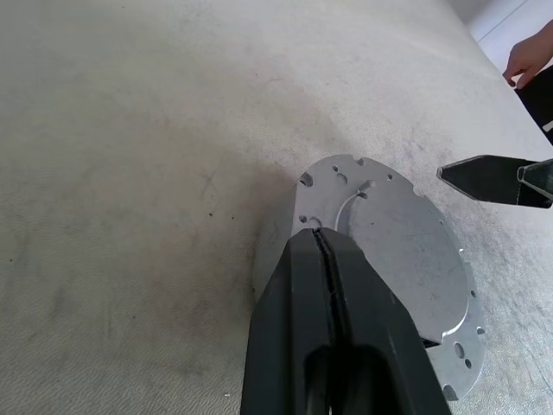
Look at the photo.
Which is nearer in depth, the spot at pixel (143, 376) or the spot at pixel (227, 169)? It's the spot at pixel (143, 376).
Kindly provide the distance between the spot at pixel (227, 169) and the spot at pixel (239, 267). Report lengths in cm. Around 4.3 centimeters, point to point.
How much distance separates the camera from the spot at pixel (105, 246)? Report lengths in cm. 10.4 centimeters from the camera.
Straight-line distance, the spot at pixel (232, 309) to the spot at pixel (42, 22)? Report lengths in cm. About 13.0 centimeters apart.
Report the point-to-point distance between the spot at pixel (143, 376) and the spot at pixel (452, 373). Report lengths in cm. Best guess: 9.7 centimeters.
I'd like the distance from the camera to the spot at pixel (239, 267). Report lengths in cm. It's roughly 12.5 centimeters from the lens.
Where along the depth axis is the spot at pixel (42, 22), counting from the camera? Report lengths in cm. Roughly 12.8 centimeters.
